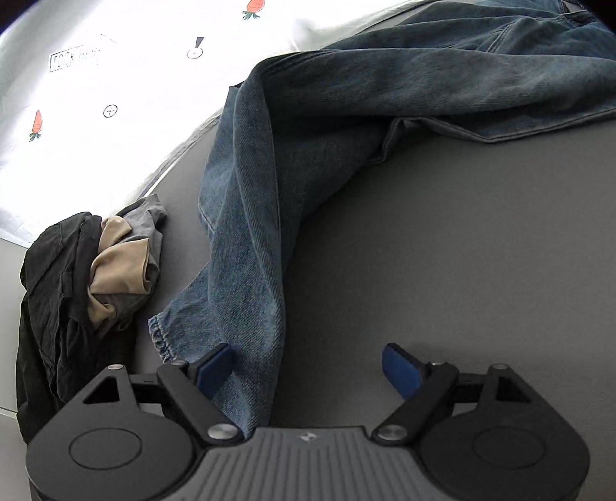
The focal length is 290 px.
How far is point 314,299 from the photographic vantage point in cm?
20.8

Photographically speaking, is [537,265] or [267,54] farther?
[267,54]

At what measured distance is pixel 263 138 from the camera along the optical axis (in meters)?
0.163

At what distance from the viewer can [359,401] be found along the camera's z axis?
0.163 meters

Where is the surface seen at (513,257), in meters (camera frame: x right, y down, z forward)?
(0.129, -0.013, 0.145)

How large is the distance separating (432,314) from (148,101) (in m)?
0.557

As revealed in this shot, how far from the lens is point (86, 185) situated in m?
0.457

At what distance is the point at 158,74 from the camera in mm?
359

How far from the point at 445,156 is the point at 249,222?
0.167 m

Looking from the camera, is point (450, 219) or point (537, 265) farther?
point (450, 219)

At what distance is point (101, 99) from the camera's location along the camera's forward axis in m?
0.343

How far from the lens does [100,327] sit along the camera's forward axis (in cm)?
28.8

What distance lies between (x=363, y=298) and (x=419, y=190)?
94mm

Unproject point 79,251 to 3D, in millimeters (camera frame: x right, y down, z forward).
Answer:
(-310, -37, 296)

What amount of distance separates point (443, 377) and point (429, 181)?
0.539ft

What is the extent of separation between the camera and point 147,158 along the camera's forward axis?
48.7 cm

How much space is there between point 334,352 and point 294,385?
38mm

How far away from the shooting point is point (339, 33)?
0.392m

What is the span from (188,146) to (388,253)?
496 millimetres

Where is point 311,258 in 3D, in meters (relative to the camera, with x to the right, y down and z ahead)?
(0.004, -0.016, 0.225)

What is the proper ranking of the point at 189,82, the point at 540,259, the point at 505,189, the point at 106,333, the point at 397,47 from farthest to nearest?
1. the point at 189,82
2. the point at 106,333
3. the point at 397,47
4. the point at 505,189
5. the point at 540,259

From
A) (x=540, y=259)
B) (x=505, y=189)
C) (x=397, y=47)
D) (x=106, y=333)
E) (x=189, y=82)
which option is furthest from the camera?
(x=189, y=82)

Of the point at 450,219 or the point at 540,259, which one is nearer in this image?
the point at 540,259
